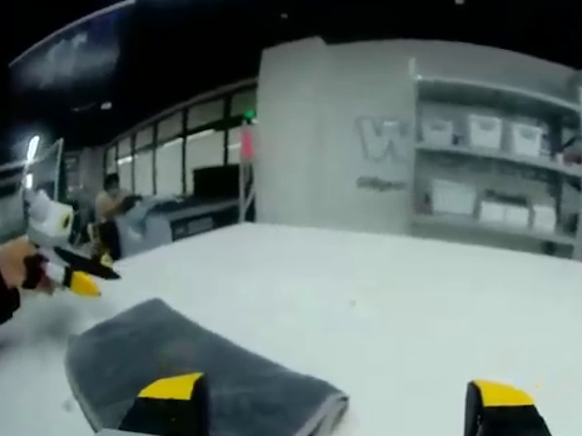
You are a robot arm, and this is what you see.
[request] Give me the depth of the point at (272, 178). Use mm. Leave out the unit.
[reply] 2932
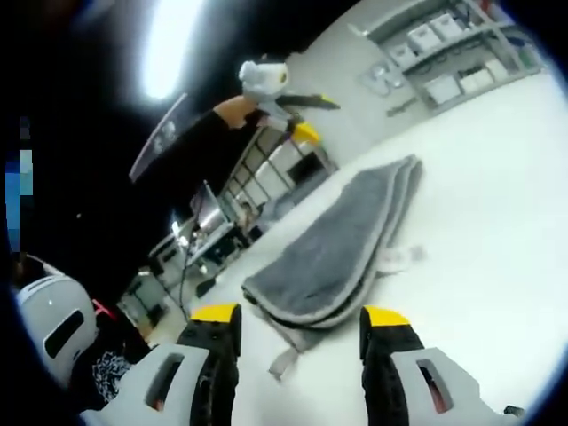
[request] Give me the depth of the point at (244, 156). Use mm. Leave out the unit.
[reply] 5094
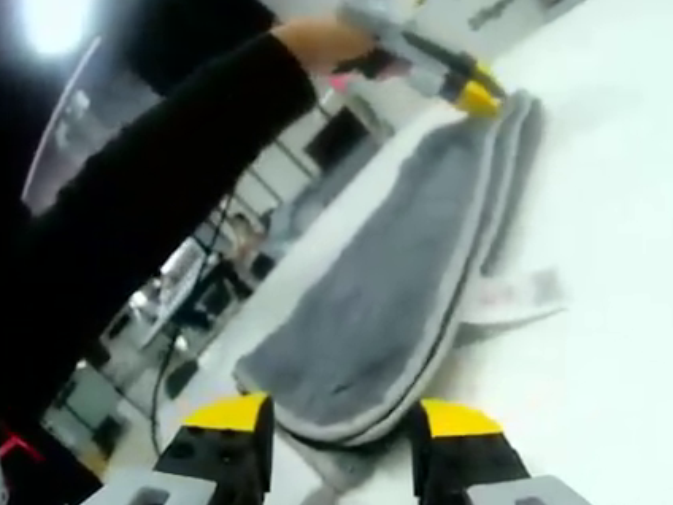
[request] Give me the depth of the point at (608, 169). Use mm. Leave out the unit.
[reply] 136
